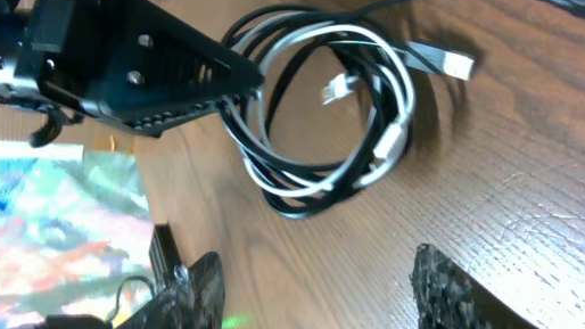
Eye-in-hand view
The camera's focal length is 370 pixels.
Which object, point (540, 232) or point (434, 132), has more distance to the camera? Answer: The more distant is point (434, 132).
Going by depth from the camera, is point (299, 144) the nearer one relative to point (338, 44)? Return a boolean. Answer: false
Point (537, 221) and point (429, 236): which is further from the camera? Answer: Point (429, 236) is the farther one.
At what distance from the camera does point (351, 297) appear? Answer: Roughly 246 mm from the viewpoint.
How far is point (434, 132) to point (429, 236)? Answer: approx 56 mm
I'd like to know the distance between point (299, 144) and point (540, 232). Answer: Around 187 mm, point to point.
